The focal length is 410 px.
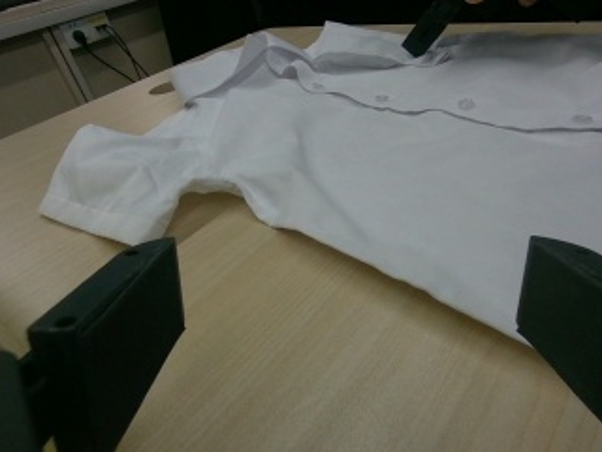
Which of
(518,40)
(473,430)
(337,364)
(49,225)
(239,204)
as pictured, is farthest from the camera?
(518,40)

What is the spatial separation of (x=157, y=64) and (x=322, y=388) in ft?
5.991

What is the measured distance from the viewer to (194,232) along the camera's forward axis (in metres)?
0.235

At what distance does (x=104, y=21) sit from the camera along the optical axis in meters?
1.512

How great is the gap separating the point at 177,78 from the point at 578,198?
366 mm

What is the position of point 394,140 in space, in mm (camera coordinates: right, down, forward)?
(62, -57, 270)

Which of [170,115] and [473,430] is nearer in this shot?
[473,430]

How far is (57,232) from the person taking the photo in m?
0.265

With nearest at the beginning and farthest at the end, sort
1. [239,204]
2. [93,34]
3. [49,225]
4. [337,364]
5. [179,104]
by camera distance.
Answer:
[337,364] → [239,204] → [49,225] → [179,104] → [93,34]

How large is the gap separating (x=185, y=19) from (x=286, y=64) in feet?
4.023

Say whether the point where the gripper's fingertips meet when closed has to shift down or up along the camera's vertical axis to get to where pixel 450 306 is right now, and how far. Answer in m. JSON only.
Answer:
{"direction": "down", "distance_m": 0.023}

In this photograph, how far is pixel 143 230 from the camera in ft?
0.748

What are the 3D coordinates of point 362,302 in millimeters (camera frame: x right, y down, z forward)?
(26, 32, 169)

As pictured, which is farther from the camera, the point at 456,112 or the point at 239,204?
the point at 456,112

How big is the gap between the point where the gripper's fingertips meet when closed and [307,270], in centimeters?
7.9

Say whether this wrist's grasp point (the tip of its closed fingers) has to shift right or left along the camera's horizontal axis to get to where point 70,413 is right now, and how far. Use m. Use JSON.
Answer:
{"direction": "left", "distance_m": 0.050}

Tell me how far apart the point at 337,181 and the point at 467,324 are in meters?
0.122

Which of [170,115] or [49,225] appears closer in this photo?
[49,225]

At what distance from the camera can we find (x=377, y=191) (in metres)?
0.231

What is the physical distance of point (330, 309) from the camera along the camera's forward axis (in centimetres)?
16.9

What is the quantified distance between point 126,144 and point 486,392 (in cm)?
26.7

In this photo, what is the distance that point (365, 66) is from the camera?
406mm

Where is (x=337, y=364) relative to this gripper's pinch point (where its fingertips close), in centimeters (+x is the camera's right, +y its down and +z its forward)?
(-0.1, 4.3, 3.5)

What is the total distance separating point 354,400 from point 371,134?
0.197m

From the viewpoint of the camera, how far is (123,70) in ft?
5.302

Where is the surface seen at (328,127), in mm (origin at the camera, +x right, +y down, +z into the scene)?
(21, -74, 308)

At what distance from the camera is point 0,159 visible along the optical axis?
0.400 m
